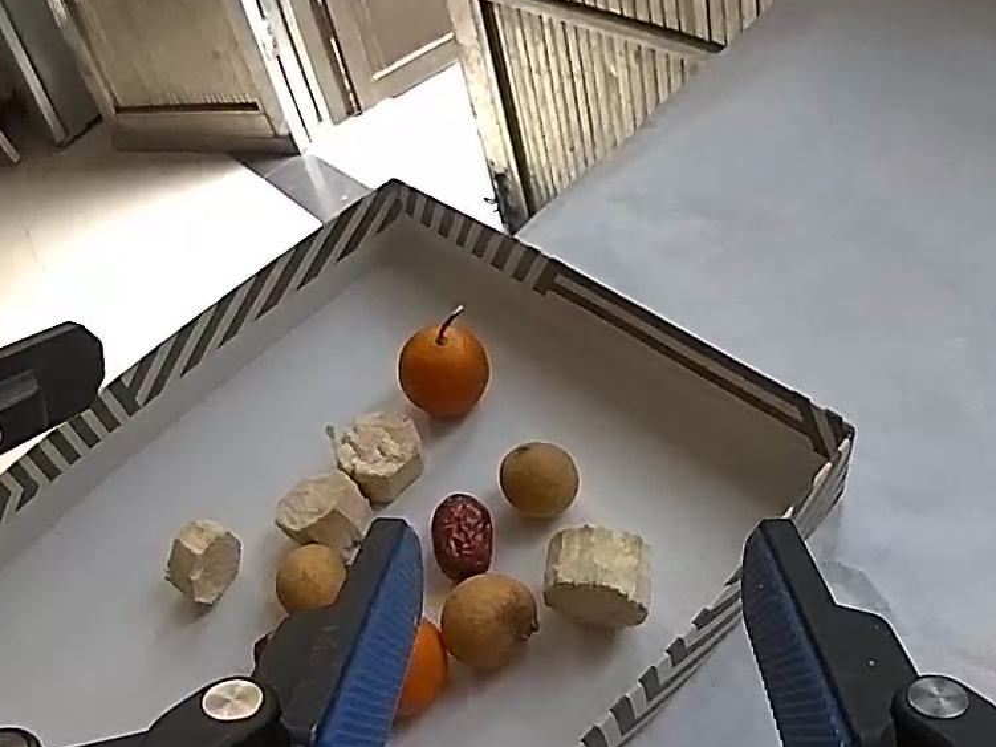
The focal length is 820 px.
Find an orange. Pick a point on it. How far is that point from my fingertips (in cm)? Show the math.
Where the fingertips would meet: at (577, 558), depth ~ 12.9 cm
Orange: at (440, 365), depth ~ 27.6 cm
Forward = object depth - fingertip depth = 27.6 - 12.9 = 14.7 cm
Right of the fingertips ~ -4.5 cm
Down from the fingertips ~ -2.5 cm
Total distance = sqrt(forward**2 + right**2 + down**2) = sqrt(14.7**2 + (-4.5)**2 + (-2.5)**2) = 15.6 cm
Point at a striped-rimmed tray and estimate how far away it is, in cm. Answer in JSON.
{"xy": [72, 646], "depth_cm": 24.2}
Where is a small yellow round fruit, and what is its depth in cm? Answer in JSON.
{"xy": [536, 473], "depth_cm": 24.8}
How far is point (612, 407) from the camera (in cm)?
28.3
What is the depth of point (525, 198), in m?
1.397
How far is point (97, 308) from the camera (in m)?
1.654
